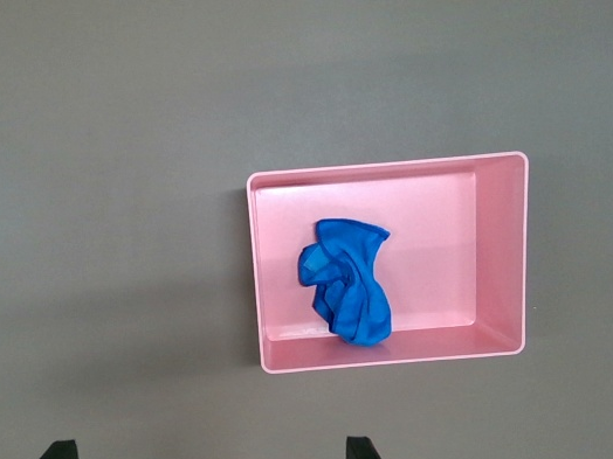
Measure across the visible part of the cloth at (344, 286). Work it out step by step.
Physical size ≈ 16.2 cm
Endpoints: (343, 218), (346, 340)
Size in the image = √((346 - 343)² + (340 - 218)²) = 122 px
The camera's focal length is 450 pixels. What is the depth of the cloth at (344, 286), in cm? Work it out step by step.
Distance = focal length · physical size / size in the image = 450 · 16.2 / 122 = 59.8 cm
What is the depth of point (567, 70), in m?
0.58
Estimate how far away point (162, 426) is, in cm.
67.1
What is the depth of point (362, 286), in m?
0.59
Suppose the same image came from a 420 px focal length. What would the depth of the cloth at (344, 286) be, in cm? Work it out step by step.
Distance = focal length · physical size / size in the image = 420 · 16.2 / 122 = 55.8 cm
